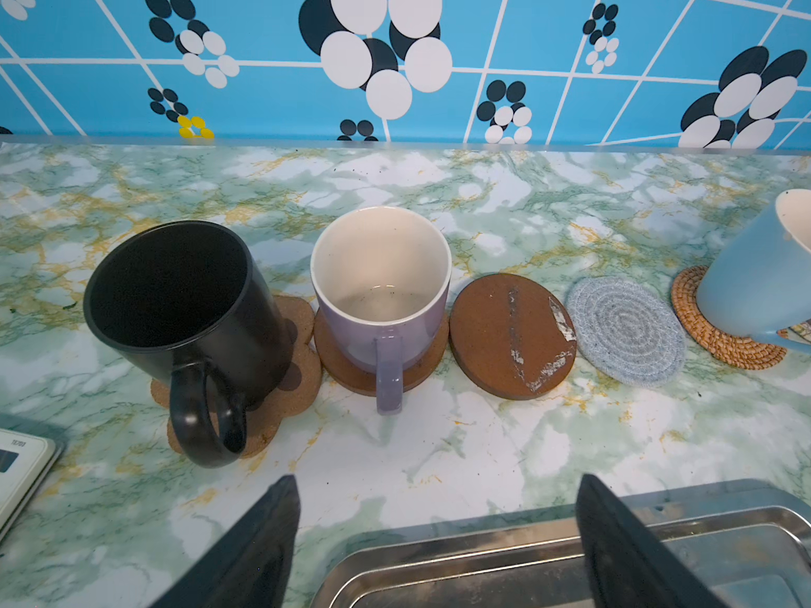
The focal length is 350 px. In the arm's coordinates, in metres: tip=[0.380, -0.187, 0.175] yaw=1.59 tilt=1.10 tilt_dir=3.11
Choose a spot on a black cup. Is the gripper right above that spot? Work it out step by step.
Black cup: at (179, 304)
Going straight down, the gripper lands at: (406, 535)
Offset right in the image ~ -0.161 m
Offset up in the image ~ 0.121 m
Image right, in the arm's axes = (cos(yaw), sin(yaw)) = (cos(1.59), sin(1.59)) = (-0.019, 1.000)
Image up, in the arm's axes = (-sin(yaw), cos(yaw)) = (-1.000, -0.019)
Move = offset right * image right + offset up * image up = -0.161 * (-0.019, 1.000) + 0.121 * (-1.000, -0.019) = (-0.118, -0.163) m
Goal = tip + move = (0.380, -0.187) + (-0.118, -0.163) = (0.262, -0.350) m
Length of the move = sqrt((-0.118)**2 + (-0.163)**2) = 0.201 m
Lined up (within 0.02 m)? 0.201 >= 0.02, so no
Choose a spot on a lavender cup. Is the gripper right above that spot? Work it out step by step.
Lavender cup: at (380, 262)
Going straight down, the gripper lands at: (406, 535)
Offset right in the image ~ -0.029 m
Offset up in the image ~ 0.165 m
Image right, in the arm's axes = (cos(yaw), sin(yaw)) = (cos(1.59), sin(1.59)) = (-0.019, 1.000)
Image up, in the arm's axes = (-sin(yaw), cos(yaw)) = (-1.000, -0.019)
Move = offset right * image right + offset up * image up = -0.029 * (-0.019, 1.000) + 0.165 * (-1.000, -0.019) = (-0.164, -0.032) m
Goal = tip + move = (0.380, -0.187) + (-0.164, -0.032) = (0.216, -0.219) m
Length of the move = sqrt((-0.164)**2 + (-0.032)**2) = 0.167 m
Lined up (within 0.02 m)? 0.167 >= 0.02, so no
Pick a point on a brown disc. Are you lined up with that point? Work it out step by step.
Brown disc: at (510, 321)
Going straight down, the gripper lands at: (406, 535)
Offset right in the image ~ 0.083 m
Offset up in the image ~ 0.144 m
Image right, in the arm's axes = (cos(yaw), sin(yaw)) = (cos(1.59), sin(1.59)) = (-0.019, 1.000)
Image up, in the arm's axes = (-sin(yaw), cos(yaw)) = (-1.000, -0.019)
Move = offset right * image right + offset up * image up = 0.083 * (-0.019, 1.000) + 0.144 * (-1.000, -0.019) = (-0.146, 0.080) m
Goal = tip + move = (0.380, -0.187) + (-0.146, 0.080) = (0.234, -0.107) m
Length of the move = sqrt((-0.146)**2 + 0.080**2) = 0.166 m
Lined up (within 0.02 m)? 0.166 >= 0.02, so no
